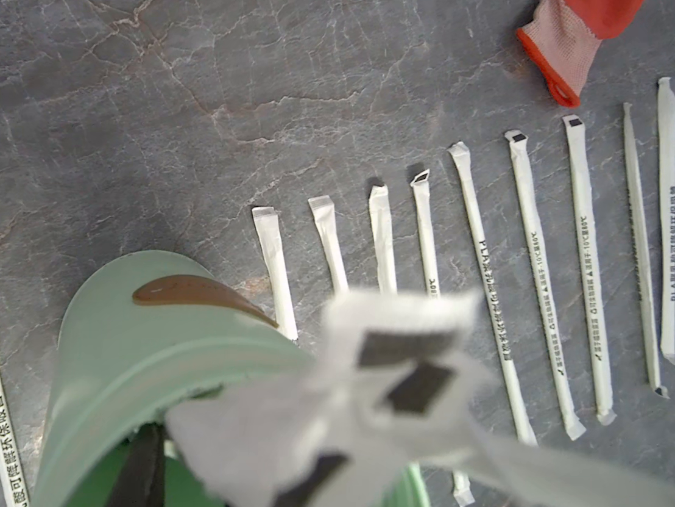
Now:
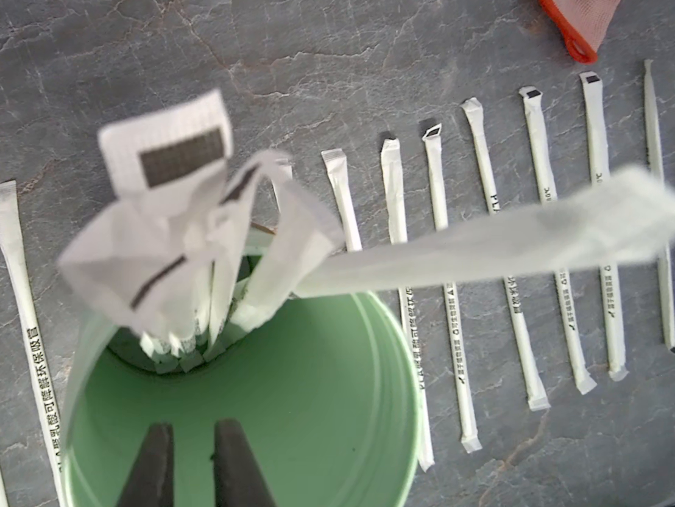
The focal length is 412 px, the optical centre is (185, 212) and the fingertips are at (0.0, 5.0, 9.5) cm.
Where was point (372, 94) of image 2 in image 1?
[359, 139]
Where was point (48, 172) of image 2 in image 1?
[16, 226]
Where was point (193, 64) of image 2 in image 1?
[174, 110]
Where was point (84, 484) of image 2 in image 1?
out of view
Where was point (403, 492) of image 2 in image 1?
out of view
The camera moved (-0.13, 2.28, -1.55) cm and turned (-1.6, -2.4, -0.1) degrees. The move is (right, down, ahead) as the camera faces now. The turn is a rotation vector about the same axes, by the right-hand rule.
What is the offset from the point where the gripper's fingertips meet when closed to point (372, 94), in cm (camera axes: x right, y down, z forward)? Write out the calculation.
Match in image 1: (359, 139)
Lens distortion: small, but non-square pixels can throw off triangulation
Depth ≈ 27.8 cm
Right of the camera ≈ 12.6 cm
Down from the camera ≈ -7.5 cm
From the fingertips = (right, down, depth) - fingertips = (12.6, -7.5, 27.8) - (0.0, 5.0, 9.5) = (12.6, -12.5, 18.3) cm
Between the fingers? no
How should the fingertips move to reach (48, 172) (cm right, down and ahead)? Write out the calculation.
Match in image 1: (16, 226)
Lens distortion: small, but non-square pixels can throw off triangulation
Depth ≈ 24.4 cm
Right of the camera ≈ -8.1 cm
Down from the camera ≈ -2.2 cm
From the fingertips = (right, down, depth) - fingertips = (-8.1, -2.2, 24.4) - (0.0, 5.0, 9.5) = (-8.1, -7.2, 14.9) cm
Between the fingers? no
